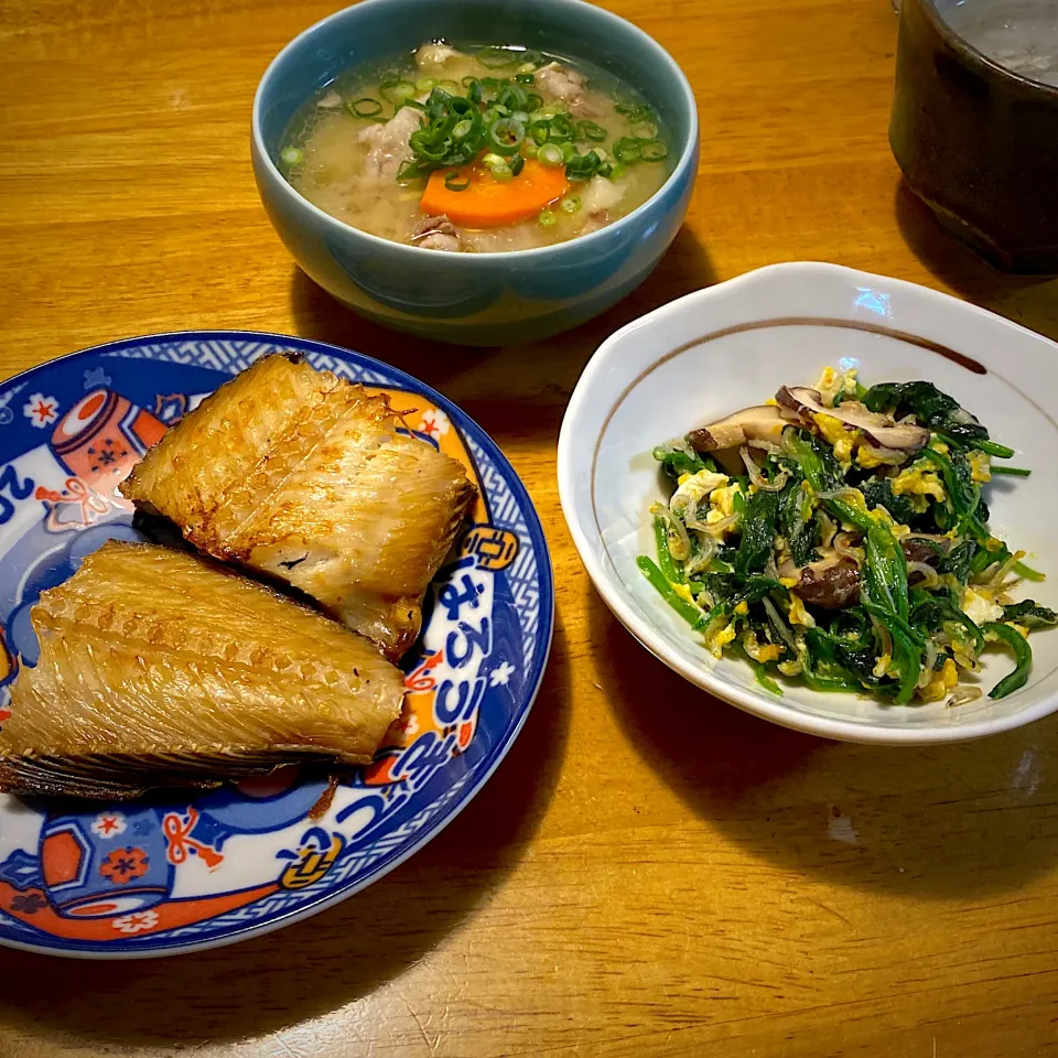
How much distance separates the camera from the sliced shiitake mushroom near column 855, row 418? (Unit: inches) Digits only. 14.8
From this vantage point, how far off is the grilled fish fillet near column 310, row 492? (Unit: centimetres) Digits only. 35.6
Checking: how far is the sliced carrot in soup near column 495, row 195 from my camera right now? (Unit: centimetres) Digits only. 41.1
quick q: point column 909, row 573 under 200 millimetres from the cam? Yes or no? no
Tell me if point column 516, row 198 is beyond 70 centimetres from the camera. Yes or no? no
